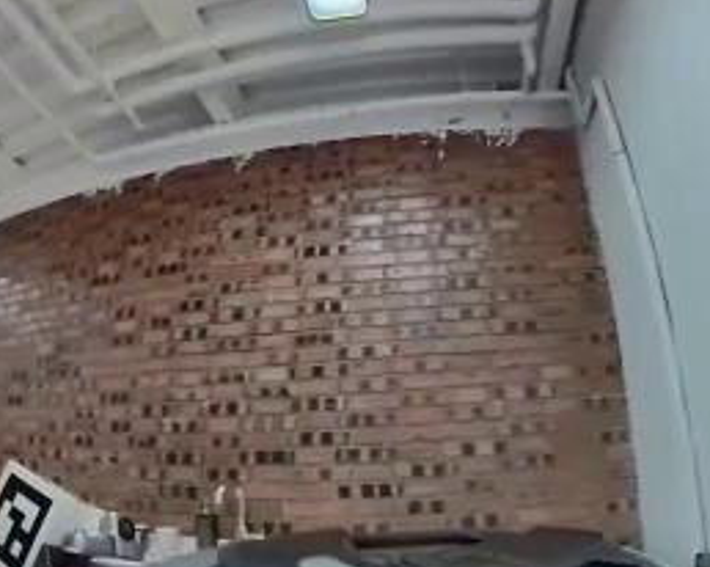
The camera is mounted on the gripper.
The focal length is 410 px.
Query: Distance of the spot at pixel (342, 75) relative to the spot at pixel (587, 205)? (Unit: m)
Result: About 1.383m.
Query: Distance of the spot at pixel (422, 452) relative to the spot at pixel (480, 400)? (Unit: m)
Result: About 0.262m.
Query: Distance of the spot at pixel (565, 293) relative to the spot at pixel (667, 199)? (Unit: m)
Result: About 0.563m.
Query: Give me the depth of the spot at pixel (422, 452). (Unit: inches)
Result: About 50.5in.
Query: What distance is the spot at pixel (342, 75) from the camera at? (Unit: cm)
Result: About 212.6cm.
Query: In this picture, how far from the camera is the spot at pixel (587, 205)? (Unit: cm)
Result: About 149.6cm.
